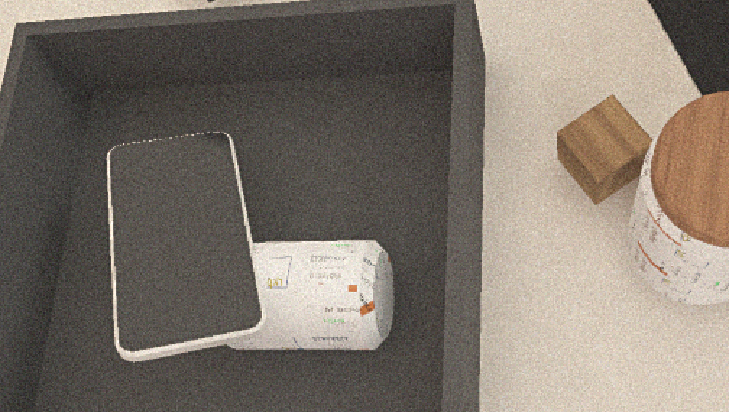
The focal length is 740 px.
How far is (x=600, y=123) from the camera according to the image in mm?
425

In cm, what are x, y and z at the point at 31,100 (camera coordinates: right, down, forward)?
(-21.5, -6.8, 51.1)

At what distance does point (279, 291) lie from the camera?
0.411 m

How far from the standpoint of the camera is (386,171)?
0.491m

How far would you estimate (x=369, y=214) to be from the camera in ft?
1.585

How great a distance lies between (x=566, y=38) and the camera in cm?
49.6

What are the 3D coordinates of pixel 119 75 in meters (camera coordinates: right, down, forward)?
(-0.172, -0.091, 0.551)

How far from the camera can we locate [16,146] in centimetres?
49.5

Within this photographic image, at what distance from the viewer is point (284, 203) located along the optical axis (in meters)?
0.502

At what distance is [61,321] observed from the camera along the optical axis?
51.2cm
